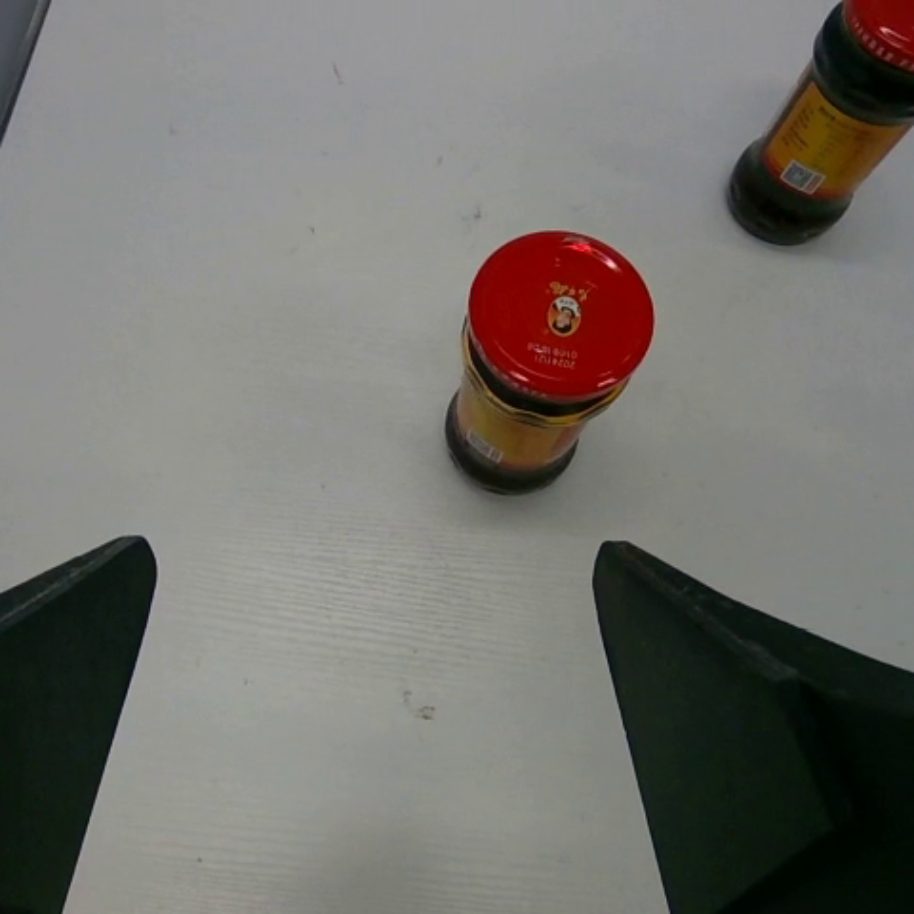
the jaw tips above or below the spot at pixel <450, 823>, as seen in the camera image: above
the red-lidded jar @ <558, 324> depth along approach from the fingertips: 11.6 centimetres
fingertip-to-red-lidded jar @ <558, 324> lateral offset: right: 5.8 centimetres
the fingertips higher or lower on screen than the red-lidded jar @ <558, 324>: lower
